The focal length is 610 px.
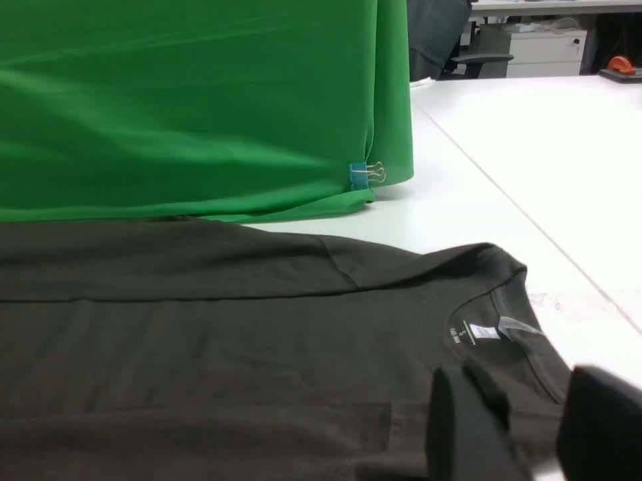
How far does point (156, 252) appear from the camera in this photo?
58.6 centimetres

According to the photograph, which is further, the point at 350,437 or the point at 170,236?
the point at 170,236

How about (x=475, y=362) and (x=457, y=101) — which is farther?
(x=457, y=101)

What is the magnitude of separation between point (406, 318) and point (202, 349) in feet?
0.530

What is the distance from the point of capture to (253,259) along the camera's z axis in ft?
1.882

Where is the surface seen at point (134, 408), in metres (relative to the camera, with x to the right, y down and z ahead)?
(-0.124, 0.112, 0.397)

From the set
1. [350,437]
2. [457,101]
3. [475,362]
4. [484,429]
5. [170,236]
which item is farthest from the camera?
[457,101]

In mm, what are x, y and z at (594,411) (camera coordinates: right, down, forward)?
(45, 28, 102)

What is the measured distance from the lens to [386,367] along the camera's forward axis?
42.8 cm

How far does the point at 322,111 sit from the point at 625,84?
85.4 centimetres

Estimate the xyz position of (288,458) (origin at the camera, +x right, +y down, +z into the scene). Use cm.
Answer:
(-1.9, 12.8, 35.3)

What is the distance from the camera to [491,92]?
3.962 feet

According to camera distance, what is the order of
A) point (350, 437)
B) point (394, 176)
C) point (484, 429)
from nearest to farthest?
point (484, 429)
point (350, 437)
point (394, 176)

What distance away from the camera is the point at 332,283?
53.3 cm

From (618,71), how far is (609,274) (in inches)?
36.34

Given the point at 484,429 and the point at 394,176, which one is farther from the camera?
the point at 394,176

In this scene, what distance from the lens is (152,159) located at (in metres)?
0.657

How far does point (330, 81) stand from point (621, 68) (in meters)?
0.920

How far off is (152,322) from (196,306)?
39 millimetres

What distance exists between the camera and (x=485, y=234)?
2.038 feet

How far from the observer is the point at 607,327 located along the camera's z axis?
0.467 metres

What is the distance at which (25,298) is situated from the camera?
0.521 metres

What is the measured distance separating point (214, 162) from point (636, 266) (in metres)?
0.424
